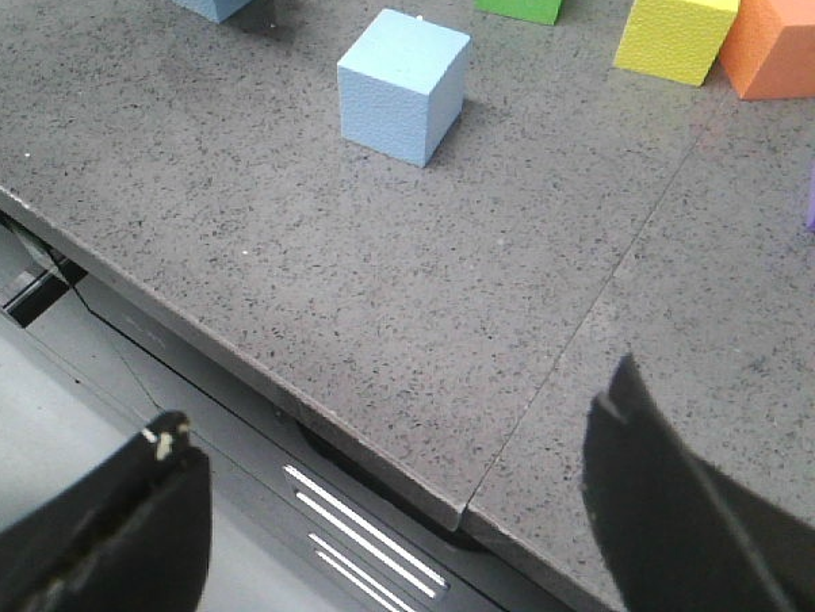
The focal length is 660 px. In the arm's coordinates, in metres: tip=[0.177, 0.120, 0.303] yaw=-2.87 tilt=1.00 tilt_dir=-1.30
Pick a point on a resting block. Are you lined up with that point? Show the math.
Resting block: at (401, 76)
Going straight down, the gripper lands: below the image
Gap right in the image ≈ 0.010 m
Gap up in the image ≈ 0.269 m
Image right, in the arm's axes = (cos(yaw), sin(yaw)) = (cos(-2.87), sin(-2.87)) = (-0.963, -0.268)
Image up, in the arm's axes = (-sin(yaw), cos(yaw)) = (0.268, -0.963)
Move = gap right * image right + gap up * image up = 0.010 * (-0.963, -0.268) + 0.269 * (0.268, -0.963) = (0.062, -0.262) m
Target = tip + move = (0.177, 0.120) + (0.062, -0.262) = (0.239, -0.142) m
Length of the move = sqrt(0.062^2 + (-0.262)^2) = 0.269 m
Lined up (within 0.02 m)? 0.269 >= 0.02, so no
